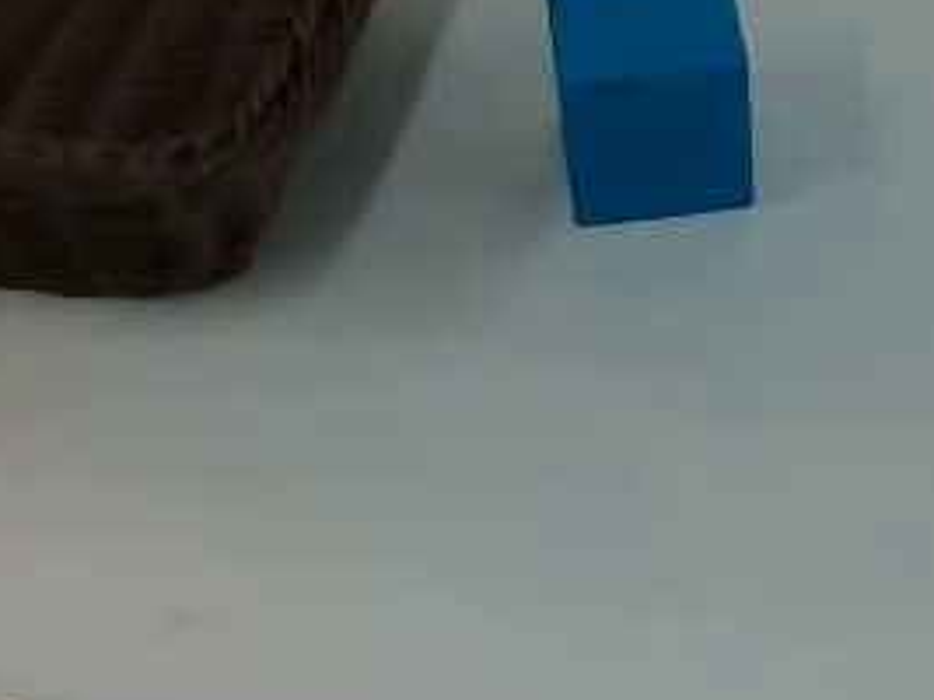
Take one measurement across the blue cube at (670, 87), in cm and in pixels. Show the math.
True size ≈ 4.8 cm
Opposite edges: (562, 100), (746, 78)
Apparent size = √((746 - 562)² + (100 - 78)²) = 185 px
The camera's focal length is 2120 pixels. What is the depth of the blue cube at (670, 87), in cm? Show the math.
Depth = focal length · true size / apparent size = 2120 · 4.8 / 185 = 55.0 cm
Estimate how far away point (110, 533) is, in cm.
51.6
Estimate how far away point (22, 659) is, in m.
0.492
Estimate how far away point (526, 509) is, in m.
0.516
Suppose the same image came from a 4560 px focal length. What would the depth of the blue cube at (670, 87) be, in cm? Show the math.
Depth = focal length · true size / apparent size = 4560 · 4.8 / 185 = 118.3 cm
